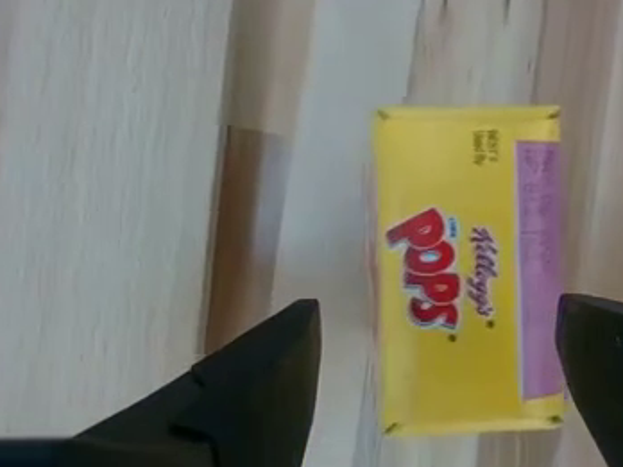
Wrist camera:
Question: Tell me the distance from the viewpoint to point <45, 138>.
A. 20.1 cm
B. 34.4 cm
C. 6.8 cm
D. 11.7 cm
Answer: A

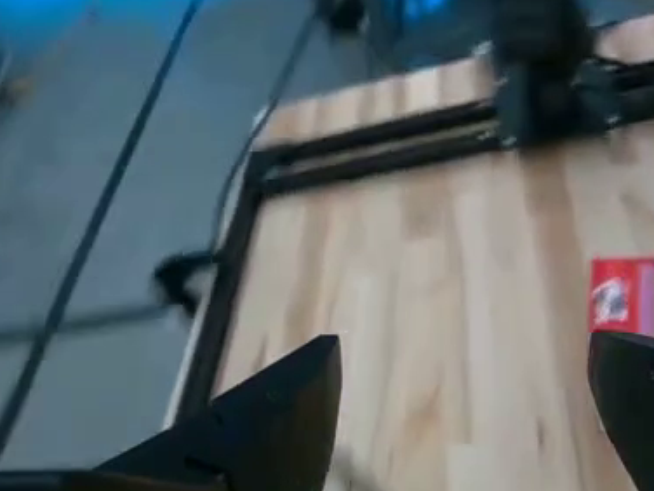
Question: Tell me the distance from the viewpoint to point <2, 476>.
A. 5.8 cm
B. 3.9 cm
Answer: B

